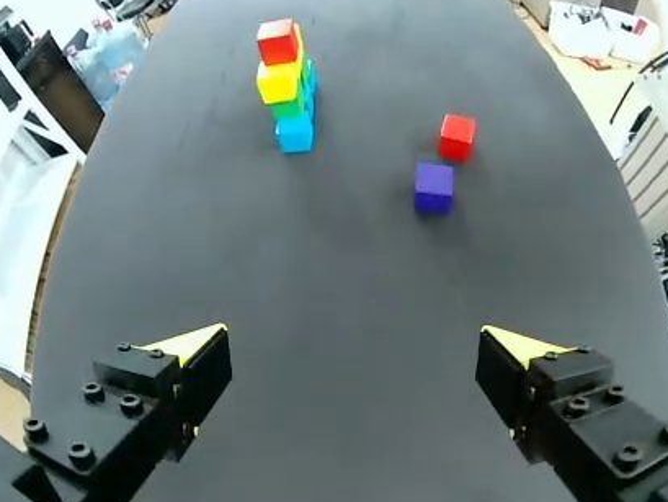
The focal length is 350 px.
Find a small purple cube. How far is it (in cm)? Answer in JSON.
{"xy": [431, 174], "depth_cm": 28.0}
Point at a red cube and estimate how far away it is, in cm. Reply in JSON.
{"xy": [458, 128], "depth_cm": 30.4}
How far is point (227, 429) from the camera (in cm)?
21.4
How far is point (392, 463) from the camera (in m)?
0.193
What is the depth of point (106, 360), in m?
0.061
